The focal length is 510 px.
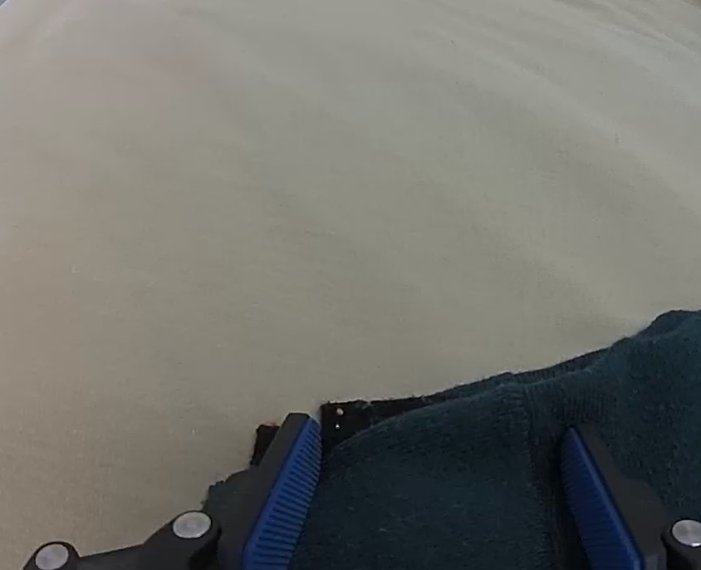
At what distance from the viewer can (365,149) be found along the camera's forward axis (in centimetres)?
18.0

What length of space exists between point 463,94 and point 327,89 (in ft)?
0.199

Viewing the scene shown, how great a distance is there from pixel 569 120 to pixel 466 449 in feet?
0.569

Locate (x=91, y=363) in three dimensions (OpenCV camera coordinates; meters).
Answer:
(-0.069, 0.020, 0.122)

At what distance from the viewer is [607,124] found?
0.215 meters

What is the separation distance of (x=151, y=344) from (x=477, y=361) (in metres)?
0.086

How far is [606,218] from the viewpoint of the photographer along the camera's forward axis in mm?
171

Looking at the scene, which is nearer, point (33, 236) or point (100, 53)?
point (33, 236)

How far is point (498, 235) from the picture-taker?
159 mm

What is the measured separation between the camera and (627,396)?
0.108 metres

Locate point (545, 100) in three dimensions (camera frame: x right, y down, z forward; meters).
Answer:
(0.090, -0.088, 0.219)

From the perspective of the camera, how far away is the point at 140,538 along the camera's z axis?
0.096 m

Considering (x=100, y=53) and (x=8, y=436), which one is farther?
(x=100, y=53)

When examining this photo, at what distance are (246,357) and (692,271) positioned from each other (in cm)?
15.8

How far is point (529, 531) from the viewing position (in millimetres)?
86

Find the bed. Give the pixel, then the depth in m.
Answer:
(271, 157), 0.174 m

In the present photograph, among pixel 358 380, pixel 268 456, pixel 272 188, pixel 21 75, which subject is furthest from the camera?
pixel 21 75

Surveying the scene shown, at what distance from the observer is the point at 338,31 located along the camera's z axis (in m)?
0.242
